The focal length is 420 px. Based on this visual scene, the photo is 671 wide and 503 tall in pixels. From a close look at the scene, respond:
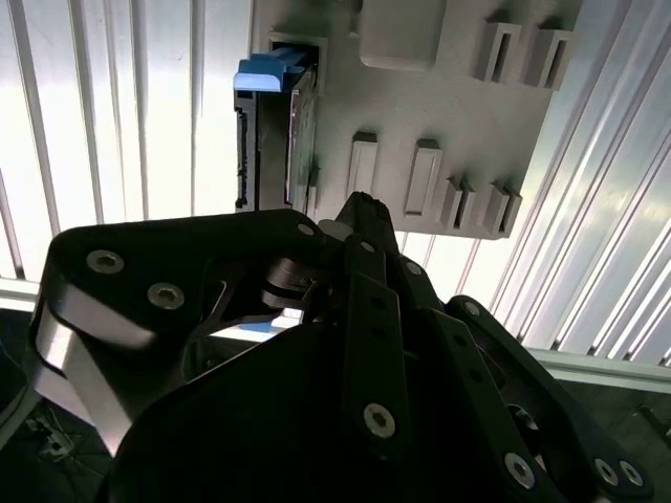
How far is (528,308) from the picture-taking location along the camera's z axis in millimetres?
391

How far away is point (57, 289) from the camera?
7.3 cm

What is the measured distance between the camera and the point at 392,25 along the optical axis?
0.149 meters

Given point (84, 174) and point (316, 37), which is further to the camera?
point (84, 174)

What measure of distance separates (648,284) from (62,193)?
0.517 metres

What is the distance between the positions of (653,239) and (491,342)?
0.337 metres

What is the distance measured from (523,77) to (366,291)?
25.7 centimetres

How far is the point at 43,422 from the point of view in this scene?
158.6cm

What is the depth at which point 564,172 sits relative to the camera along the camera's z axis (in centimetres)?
32.5

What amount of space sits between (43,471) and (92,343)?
2230 millimetres

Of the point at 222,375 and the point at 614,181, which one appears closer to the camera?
the point at 222,375

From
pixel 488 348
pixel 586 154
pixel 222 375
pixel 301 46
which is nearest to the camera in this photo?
pixel 222 375

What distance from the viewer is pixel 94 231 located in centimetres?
8.3

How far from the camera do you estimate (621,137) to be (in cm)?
31.2

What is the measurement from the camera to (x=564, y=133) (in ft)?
1.018

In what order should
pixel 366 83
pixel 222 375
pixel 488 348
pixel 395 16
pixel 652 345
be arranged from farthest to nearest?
pixel 652 345, pixel 366 83, pixel 395 16, pixel 488 348, pixel 222 375

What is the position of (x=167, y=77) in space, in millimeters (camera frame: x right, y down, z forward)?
(-119, -123, 293)

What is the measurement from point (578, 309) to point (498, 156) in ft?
0.602

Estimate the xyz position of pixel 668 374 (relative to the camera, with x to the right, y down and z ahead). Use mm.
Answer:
(348, 131, 428)

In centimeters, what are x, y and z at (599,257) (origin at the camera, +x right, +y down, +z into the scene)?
(23.2, 0.7, 36.1)

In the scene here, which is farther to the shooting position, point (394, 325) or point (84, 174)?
point (84, 174)

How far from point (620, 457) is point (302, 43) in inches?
10.54

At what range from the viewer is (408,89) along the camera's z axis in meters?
0.289
